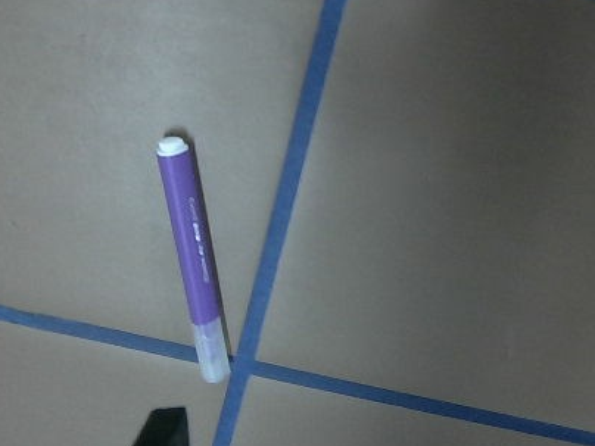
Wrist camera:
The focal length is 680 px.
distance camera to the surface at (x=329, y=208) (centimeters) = 35
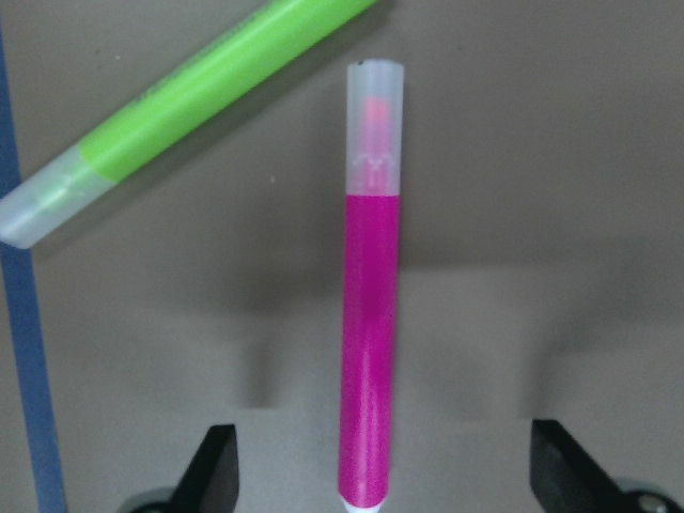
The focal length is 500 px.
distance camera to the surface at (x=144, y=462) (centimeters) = 16
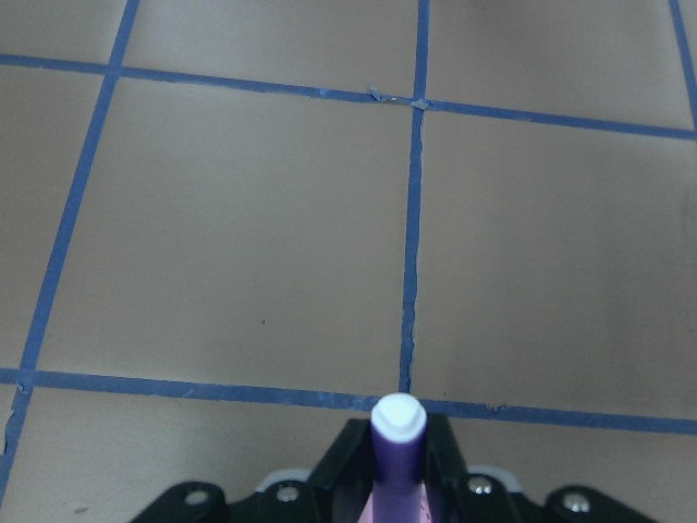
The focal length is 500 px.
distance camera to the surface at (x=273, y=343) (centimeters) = 34
